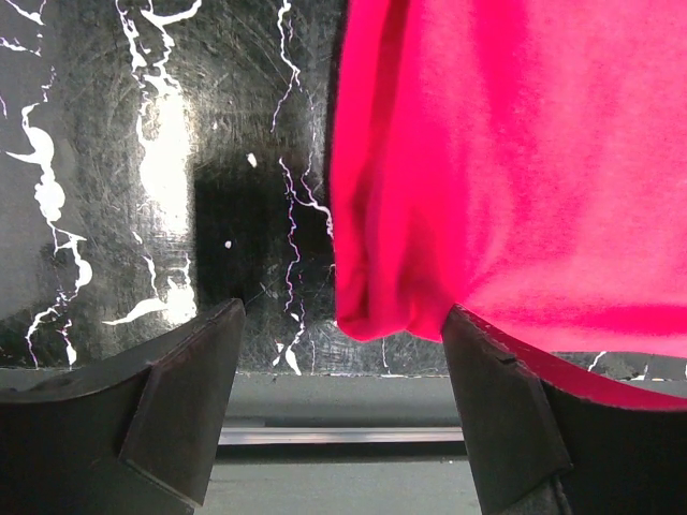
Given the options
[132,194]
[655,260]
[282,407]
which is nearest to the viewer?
[132,194]

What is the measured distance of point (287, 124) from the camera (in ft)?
0.440

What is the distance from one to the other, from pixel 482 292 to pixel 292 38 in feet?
0.352

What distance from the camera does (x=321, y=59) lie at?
0.129m

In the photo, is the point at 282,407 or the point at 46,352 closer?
the point at 46,352

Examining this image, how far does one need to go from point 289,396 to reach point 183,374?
94 mm

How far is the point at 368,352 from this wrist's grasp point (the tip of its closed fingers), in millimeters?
26

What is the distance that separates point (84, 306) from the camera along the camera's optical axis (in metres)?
0.145

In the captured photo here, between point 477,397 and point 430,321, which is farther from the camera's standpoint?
point 430,321

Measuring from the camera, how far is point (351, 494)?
18.9cm

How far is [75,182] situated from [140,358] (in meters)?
0.073

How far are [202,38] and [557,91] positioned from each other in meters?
0.112

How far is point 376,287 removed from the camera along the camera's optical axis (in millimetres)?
148

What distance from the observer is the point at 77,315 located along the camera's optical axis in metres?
0.146

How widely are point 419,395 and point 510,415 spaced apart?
0.100 metres

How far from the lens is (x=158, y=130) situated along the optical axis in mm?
129

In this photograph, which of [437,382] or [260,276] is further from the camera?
[437,382]

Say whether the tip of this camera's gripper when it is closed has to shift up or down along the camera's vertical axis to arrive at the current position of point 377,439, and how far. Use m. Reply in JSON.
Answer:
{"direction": "down", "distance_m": 0.062}

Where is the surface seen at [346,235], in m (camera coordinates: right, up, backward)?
(0.000, 0.009, -0.146)

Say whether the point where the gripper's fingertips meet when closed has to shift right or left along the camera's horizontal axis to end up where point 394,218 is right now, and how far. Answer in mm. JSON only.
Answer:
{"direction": "right", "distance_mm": 19}

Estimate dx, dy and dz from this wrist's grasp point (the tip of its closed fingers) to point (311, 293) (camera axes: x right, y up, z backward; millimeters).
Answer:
(-10, 8, -5)

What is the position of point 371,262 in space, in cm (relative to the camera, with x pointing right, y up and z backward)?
(0.9, 0.0, -14.6)

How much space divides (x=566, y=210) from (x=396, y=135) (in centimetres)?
6.8

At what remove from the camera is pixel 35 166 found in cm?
12.8

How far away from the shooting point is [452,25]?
0.125m

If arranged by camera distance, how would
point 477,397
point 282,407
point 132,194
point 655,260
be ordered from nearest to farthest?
point 477,397 < point 132,194 < point 655,260 < point 282,407

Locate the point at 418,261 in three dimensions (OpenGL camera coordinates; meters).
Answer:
(0.026, 0.000, -0.149)
